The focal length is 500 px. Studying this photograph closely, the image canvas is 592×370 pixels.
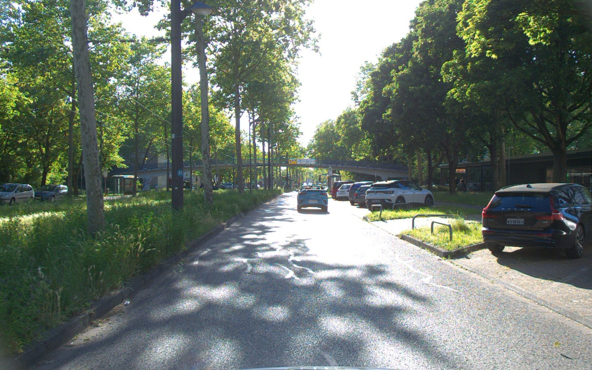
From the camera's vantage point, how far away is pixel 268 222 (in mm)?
19743

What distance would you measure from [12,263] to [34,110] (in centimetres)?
4802

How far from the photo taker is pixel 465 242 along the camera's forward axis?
1160 cm

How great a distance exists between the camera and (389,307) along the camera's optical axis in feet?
20.8

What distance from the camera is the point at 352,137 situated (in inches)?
2505

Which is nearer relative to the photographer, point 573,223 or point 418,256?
point 573,223

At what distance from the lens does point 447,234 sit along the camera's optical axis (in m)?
12.6

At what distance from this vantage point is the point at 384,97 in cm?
4072

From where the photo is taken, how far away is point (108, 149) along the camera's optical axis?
61.3 metres

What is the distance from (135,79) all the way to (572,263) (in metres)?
45.8

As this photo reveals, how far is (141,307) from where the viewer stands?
6196 mm

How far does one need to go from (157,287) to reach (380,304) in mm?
3314

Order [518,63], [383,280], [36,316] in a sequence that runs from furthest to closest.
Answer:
[518,63]
[383,280]
[36,316]

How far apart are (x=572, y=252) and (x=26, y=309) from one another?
9.62 meters

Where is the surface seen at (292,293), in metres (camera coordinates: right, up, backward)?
(-0.12, -1.51, -7.05)

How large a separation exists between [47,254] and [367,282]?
4.63 meters

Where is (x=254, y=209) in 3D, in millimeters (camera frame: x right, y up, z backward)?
(-2728, -1546, -29200)

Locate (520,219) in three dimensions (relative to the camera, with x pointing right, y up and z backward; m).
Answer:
(4.15, -0.68, -9.39)

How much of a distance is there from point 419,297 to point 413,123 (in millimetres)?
27200

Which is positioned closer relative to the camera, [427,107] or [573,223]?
[573,223]

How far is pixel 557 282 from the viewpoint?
7705 mm

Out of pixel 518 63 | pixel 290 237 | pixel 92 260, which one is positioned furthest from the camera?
pixel 518 63

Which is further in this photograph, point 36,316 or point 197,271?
point 197,271
